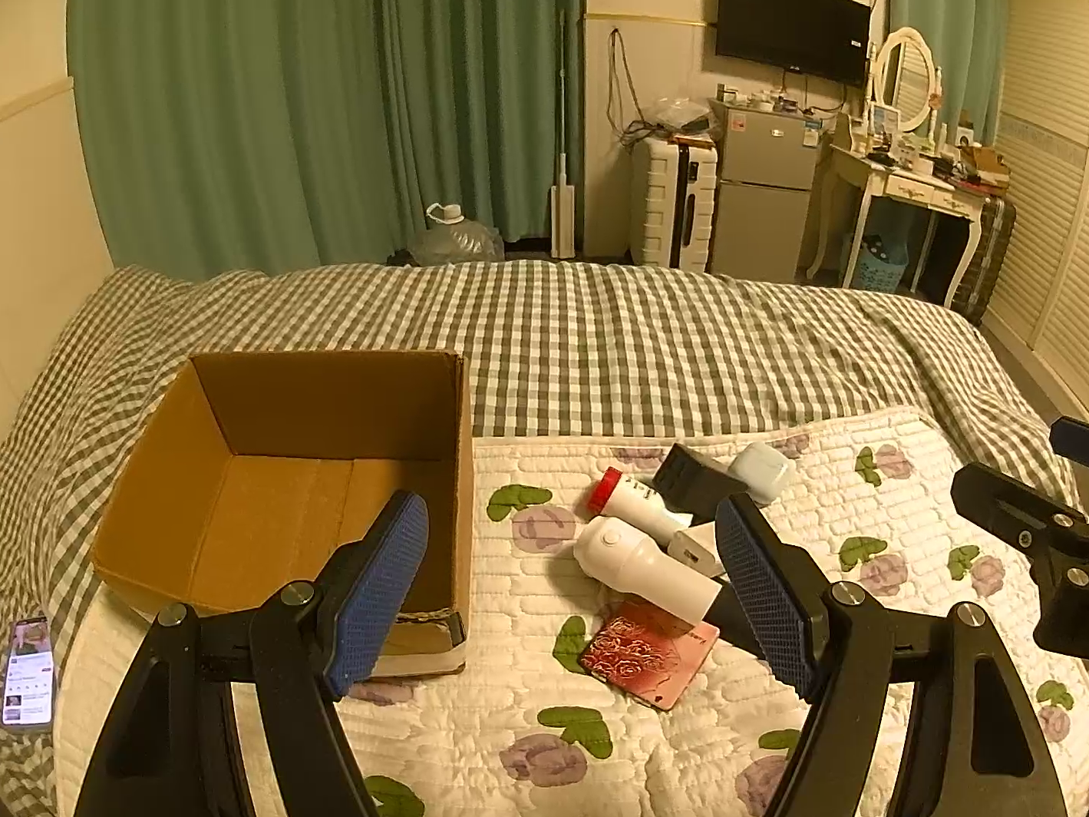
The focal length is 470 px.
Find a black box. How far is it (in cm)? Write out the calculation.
Position in the image: (698, 482)
Edges: (679, 511), (714, 461)
Span in pixels = sqrt((714 - 679)^2 + (511 - 461)^2) = 61 px
Real span: about 4.4 cm
Depth = focal length * real span / span in pixels = 470 * 4.4 / 61 = 33.9 cm
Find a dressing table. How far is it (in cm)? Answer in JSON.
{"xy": [916, 188], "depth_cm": 143.9}
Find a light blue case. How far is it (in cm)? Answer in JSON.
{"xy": [763, 468], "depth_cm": 36.5}
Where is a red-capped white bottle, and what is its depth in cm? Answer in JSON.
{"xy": [636, 501], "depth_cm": 33.4}
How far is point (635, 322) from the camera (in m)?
0.483
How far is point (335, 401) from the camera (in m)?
0.318
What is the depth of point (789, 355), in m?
0.463
